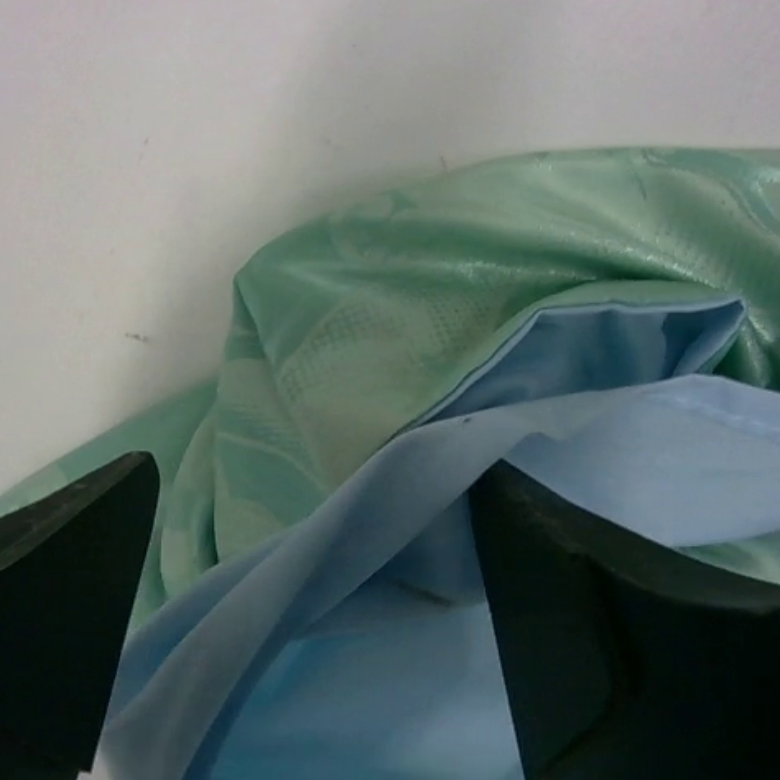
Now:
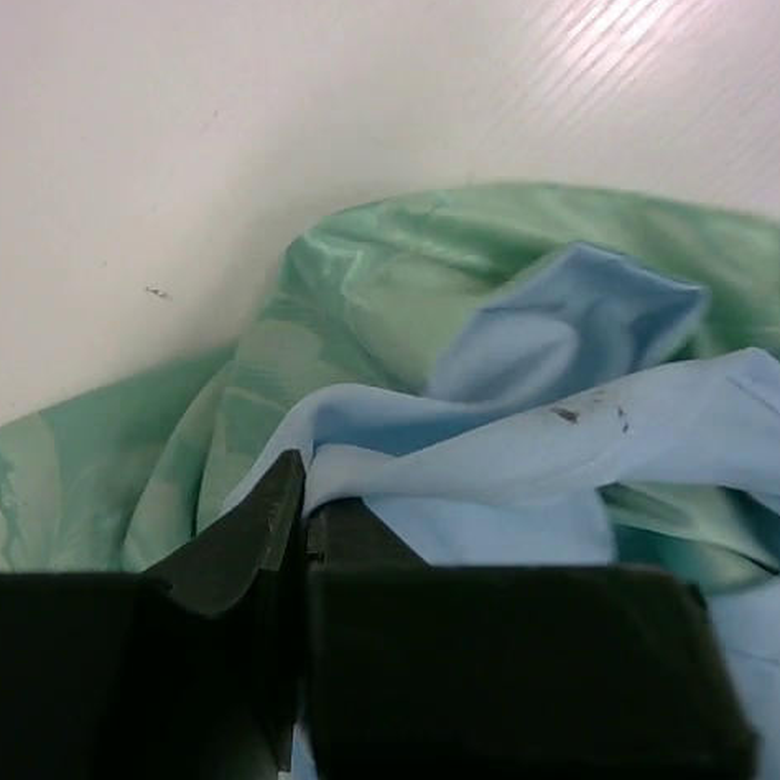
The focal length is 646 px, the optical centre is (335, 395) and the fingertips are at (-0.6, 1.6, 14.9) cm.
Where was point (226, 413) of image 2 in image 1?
[220, 457]
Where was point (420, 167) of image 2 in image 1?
[382, 158]
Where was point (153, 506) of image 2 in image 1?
[178, 554]
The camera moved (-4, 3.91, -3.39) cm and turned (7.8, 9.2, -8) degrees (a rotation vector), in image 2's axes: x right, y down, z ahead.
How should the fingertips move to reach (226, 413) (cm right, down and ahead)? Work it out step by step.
Match in image 1: (220, 457)
Lens distortion: small
Corrected for the turn = (220, 457) rotated by (-7.8, -9.2, 8) degrees = (91, 527)
Shift in x = 91 - 226 = -135 px
Pixels from centre = 91 - 335 = -244 px
Depth = (focal length × move right - pixels from centre × move ahead) / shift = (646 × (-4) - (-244) × (-3.39)) / (-135) = (-2584 - 827.16) / (-135) = -3411.16 / (-135) = 25.3 cm
Right of the camera = (x - centre x) × depth / focal length = (226 - 335) × 25.3 / 646 = -4.3 cm
Down from the camera = (y - centre y) × depth / focal length = (413 - 395) × 25.3 / 646 = 0.7 cm
From the fingertips = (right, down, depth) - fingertips = (-4.3, 0.7, 25.3) - (-0.6, 1.6, 14.9) = (-3.7, -0.9, 10.4) cm
Between the fingers? no
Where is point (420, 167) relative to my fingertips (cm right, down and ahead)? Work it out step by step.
Match in image 1: (382, 158)
Lens distortion: small
Corrected for the turn = (382, 158) rotated by (-7.8, -9.2, 8) degrees = (304, 255)
Shift in x = 304 - 420 = -116 px
Pixels from centre = 304 - 335 = -31 px
Depth = (focal length × move right - pixels from centre × move ahead) / shift = (646 × (-4) - (-31) × (-3.39)) / (-116) = (-2584 - 105.09) / (-116) = -2689.09 / (-116) = 23.2 cm
Right of the camera = (x - centre x) × depth / focal length = (420 - 335) × 23.2 / 646 = 3.1 cm
Down from the camera = (y - centre y) × depth / focal length = (167 - 395) × 23.2 / 646 = -8.2 cm
From the fingertips = (right, down, depth) - fingertips = (3.1, -8.2, 23.2) - (-0.6, 1.6, 14.9) = (3.7, -9.8, 8.3) cm
Between the fingers? no
